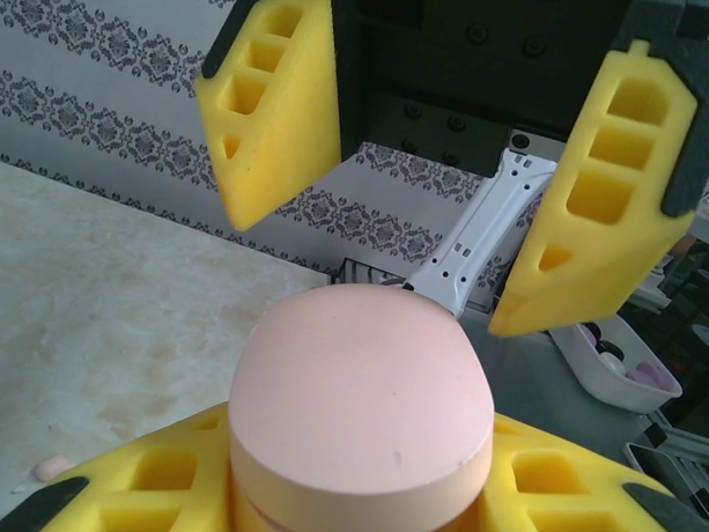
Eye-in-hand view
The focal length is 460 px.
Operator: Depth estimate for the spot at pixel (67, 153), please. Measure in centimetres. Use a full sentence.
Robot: Seen from the camera, the spot at pixel (67, 153) lies at a depth of 72.3 centimetres.
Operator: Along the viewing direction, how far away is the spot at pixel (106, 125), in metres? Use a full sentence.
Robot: Looking through the camera, the spot at pixel (106, 125) is about 0.702 metres away.
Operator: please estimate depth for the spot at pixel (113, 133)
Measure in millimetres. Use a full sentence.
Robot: Seen from the camera, the spot at pixel (113, 133) lies at a depth of 708 millimetres.
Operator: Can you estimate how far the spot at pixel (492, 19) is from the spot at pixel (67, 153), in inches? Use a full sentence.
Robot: As the crow flies, the spot at pixel (67, 153) to the spot at pixel (492, 19) is 31.1 inches.
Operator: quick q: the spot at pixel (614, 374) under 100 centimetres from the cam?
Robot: Yes
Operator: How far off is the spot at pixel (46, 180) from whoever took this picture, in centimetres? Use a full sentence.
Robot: From the lens, the spot at pixel (46, 180) is about 65.9 centimetres away.
